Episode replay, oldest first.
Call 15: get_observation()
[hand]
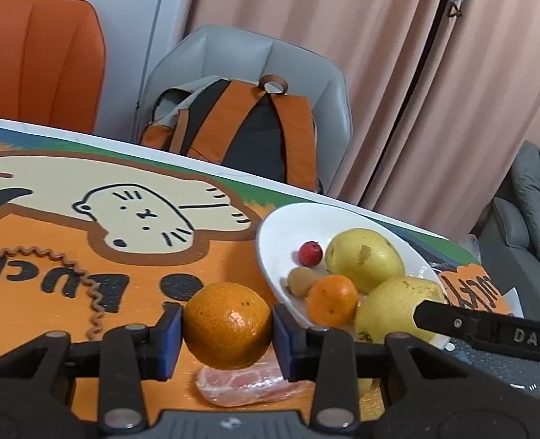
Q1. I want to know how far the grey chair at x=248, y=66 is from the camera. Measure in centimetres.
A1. 80.1

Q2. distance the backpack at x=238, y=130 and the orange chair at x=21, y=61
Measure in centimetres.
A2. 63.7

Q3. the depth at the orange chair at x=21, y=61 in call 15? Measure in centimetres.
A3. 72.7

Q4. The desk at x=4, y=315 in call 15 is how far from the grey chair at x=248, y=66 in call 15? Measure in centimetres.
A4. 75.3

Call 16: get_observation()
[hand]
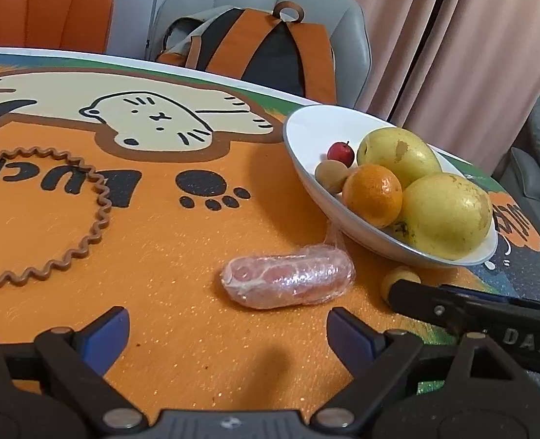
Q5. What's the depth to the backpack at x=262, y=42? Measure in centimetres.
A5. 64.6

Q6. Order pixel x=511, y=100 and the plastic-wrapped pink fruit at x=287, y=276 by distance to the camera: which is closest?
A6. plastic-wrapped pink fruit at x=287, y=276

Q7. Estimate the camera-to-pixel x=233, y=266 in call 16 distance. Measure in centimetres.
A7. 19.1

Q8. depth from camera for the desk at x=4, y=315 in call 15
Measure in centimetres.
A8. 19.5

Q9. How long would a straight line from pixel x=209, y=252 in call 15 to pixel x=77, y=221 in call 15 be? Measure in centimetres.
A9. 12.7

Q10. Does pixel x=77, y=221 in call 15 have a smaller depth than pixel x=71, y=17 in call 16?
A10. Yes

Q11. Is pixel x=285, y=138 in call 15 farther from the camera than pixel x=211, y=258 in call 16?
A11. Yes

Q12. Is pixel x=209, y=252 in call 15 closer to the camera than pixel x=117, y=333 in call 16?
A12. No

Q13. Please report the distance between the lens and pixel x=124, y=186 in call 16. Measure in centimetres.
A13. 22.9

